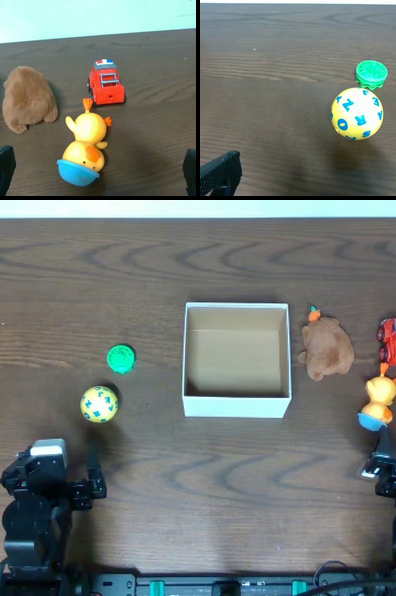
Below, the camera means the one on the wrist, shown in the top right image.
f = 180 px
Looking down the gripper's axis, the fingertips are behind the green disc toy @ (370, 73) by 21.0 cm.
The horizontal offset in the image from the tool tip to the green disc toy @ (370, 73) is 7.9 cm to the right.
